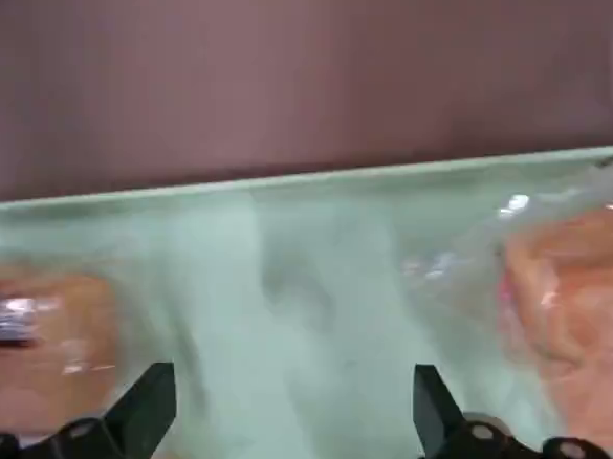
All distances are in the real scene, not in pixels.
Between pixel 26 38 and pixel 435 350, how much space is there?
0.772 feet

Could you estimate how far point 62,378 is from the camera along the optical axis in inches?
7.03

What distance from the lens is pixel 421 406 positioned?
12.5cm

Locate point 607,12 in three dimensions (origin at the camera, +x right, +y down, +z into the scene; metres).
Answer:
(0.107, -0.077, 0.142)

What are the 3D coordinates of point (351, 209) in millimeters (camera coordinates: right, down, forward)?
(20, -9, 179)

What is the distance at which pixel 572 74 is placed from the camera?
0.490 ft

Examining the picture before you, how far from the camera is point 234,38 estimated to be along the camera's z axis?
169 millimetres

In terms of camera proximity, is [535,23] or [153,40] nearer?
[535,23]

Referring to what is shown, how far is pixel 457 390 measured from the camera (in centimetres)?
19.6

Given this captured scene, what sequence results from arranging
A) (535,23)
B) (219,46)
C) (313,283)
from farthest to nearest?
(313,283) → (219,46) → (535,23)

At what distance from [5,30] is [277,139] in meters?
0.13

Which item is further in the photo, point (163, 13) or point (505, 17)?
point (163, 13)

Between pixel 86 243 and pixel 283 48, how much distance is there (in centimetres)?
13.7

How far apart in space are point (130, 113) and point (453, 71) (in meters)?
0.14

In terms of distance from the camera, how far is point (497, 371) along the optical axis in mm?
189

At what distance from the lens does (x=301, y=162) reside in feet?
0.59

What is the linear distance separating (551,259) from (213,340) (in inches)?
6.33

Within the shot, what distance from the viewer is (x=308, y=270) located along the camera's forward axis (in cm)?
19.1

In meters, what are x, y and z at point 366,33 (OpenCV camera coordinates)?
(0.023, -0.077, 0.159)

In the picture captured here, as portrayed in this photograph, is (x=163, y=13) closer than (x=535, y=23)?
No

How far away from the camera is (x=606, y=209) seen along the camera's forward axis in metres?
0.15

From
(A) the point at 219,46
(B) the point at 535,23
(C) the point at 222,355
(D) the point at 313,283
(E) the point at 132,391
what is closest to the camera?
(E) the point at 132,391

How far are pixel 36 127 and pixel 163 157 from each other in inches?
2.58
